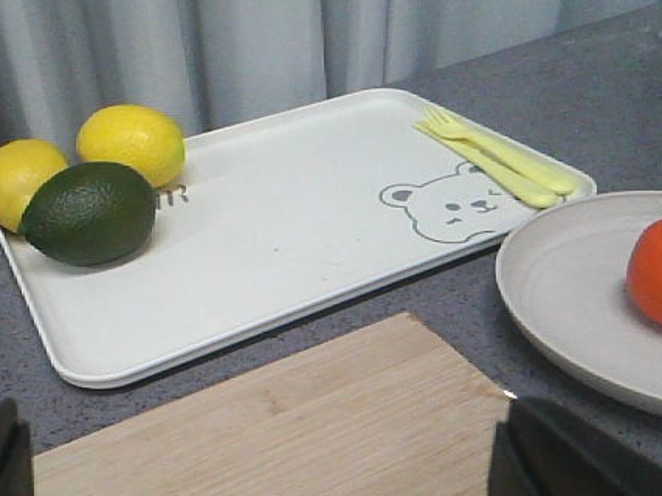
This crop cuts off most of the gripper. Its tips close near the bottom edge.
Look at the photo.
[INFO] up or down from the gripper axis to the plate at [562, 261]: Down.
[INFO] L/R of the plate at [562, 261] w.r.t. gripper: Right.
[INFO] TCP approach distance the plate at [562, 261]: 34.3 cm.
